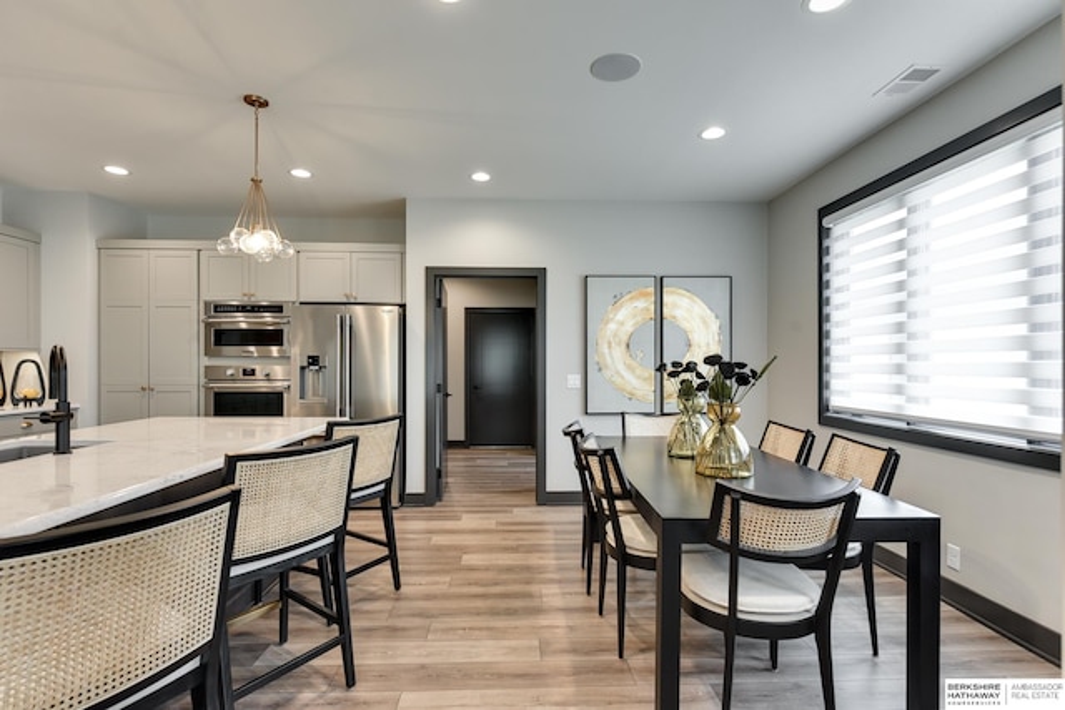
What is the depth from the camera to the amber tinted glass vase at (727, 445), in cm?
210.0
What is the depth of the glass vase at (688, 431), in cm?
256.4
